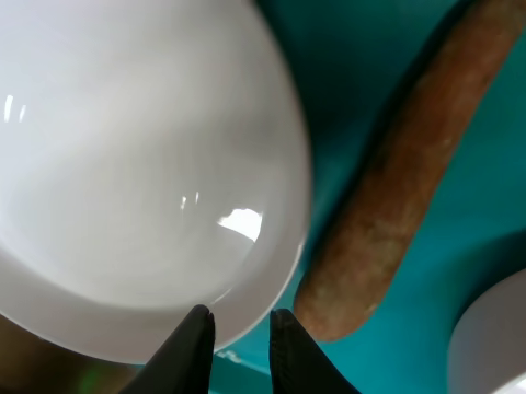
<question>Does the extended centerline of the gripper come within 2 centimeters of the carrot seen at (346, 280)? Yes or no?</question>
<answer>no</answer>
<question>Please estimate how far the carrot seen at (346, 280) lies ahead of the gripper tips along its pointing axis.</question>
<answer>23 millimeters in the pointing direction.</answer>
